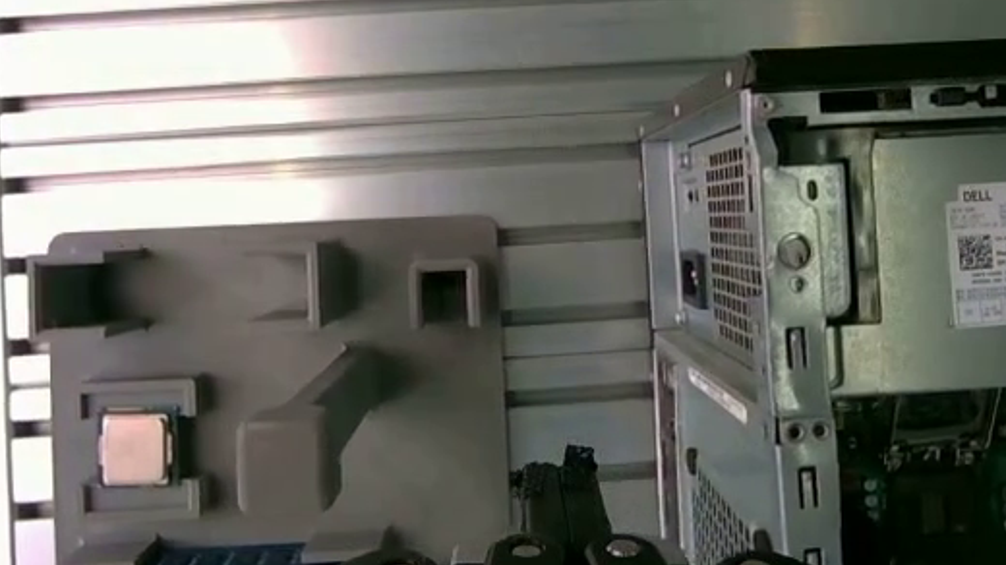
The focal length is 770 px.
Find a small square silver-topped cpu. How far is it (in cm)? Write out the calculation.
Location: (134, 438)
Edges: (136, 411), (136, 486)
Apparent size = 486 - 411 = 75 px
Real size ≈ 3.5 cm
Distance = focal length × real size / apparent size = 770 × 3.5 / 75 = 35.9 cm
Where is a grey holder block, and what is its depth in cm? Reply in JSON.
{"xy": [289, 447], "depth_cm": 23.2}
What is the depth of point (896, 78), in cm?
21.6
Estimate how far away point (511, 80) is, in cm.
38.5
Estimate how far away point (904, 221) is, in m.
0.226
